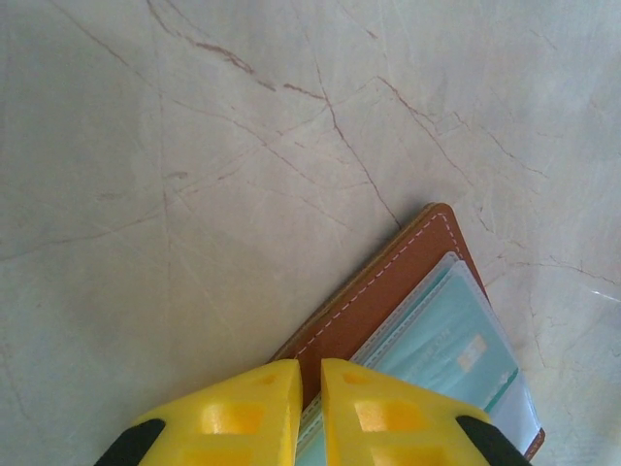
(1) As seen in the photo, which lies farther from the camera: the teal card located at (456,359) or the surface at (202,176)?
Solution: teal card located at (456,359)
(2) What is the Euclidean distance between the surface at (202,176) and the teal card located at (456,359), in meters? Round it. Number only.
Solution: 0.09
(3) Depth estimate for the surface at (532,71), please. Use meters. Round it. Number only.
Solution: 0.11
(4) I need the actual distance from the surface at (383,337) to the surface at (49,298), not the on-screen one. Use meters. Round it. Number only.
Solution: 0.07
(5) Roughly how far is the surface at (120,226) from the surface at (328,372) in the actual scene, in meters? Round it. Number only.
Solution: 0.05
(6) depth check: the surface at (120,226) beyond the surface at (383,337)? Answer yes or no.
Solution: no
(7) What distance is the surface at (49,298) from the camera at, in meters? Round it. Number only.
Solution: 0.06
